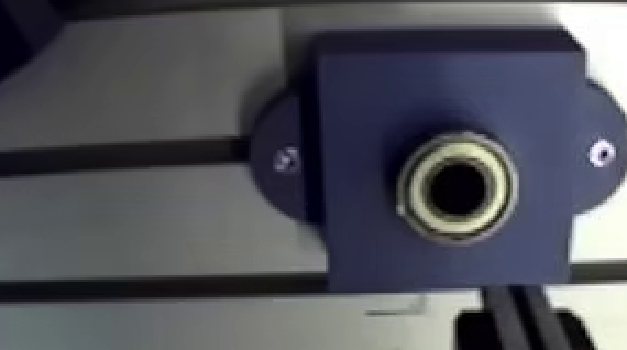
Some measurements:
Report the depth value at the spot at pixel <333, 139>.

I'd say 235 mm.

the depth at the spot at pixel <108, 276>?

Approximately 289 mm.

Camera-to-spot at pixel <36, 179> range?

Looks like 271 mm.

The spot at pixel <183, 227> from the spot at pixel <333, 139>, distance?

About 70 mm, straight-line.

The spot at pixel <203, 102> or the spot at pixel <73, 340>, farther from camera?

The spot at pixel <73, 340> is further away.

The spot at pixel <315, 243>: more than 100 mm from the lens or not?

Yes.

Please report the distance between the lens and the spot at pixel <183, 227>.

Its depth is about 278 mm.

